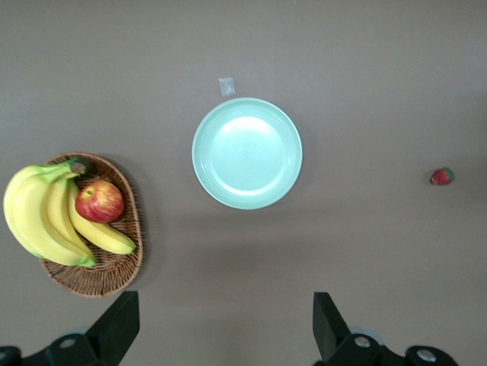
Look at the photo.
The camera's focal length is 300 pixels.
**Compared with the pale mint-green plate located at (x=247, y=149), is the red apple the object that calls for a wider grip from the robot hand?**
No

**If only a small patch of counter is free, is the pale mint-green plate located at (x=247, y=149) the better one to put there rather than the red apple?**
No

